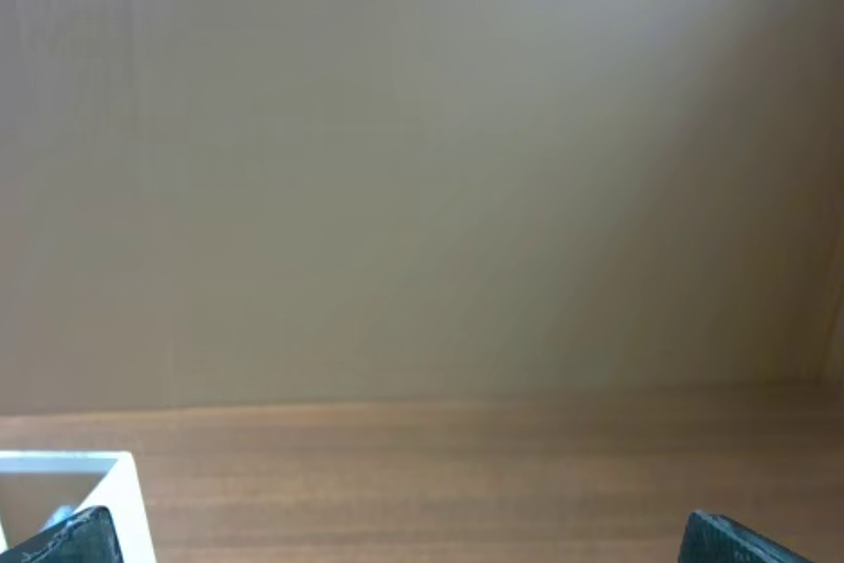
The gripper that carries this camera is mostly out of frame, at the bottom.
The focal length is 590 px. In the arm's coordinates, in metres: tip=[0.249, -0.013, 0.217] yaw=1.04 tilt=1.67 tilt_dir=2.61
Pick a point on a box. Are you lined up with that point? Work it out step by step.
Box: pixel (42, 480)
Spot straight below the gripper: below the image
Gap right in the image ~ -0.238 m
Gap up in the image ~ 0.229 m
Image right, in the arm's axes = (cos(yaw), sin(yaw)) = (cos(1.04), sin(1.04)) = (0.506, 0.862)
Image up, in the arm's axes = (-sin(yaw), cos(yaw)) = (-0.862, 0.506)
Move = gap right * image right + gap up * image up = -0.238 * (0.506, 0.862) + 0.229 * (-0.862, 0.506) = (-0.318, -0.089) m
Goal = tip + move = (0.249, -0.013) + (-0.318, -0.089) = (-0.069, -0.102) m
Length of the move = sqrt((-0.318)**2 + (-0.089)**2) = 0.330 m
Lined up (within 0.02 m)? 0.330 >= 0.02, so no
